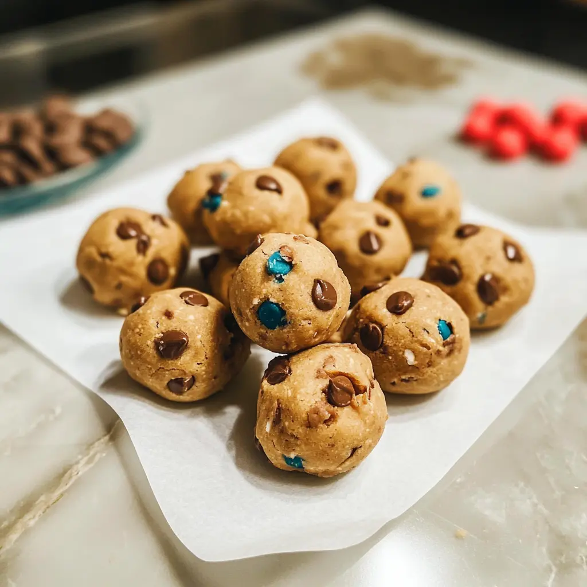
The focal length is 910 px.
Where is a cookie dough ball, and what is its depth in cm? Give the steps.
Location: (319, 411)
Edges: (271, 462), (367, 359)
Span in pixels = √((367 − 271)² + (462 − 359)²) = 141 px
Physical span ≈ 3.7 cm
Distance = focal length × physical span / span in pixels = 910 × 3.7 / 141 = 23.9 cm
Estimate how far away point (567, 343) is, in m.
0.278
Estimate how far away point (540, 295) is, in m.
0.287
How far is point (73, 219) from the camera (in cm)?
31.1
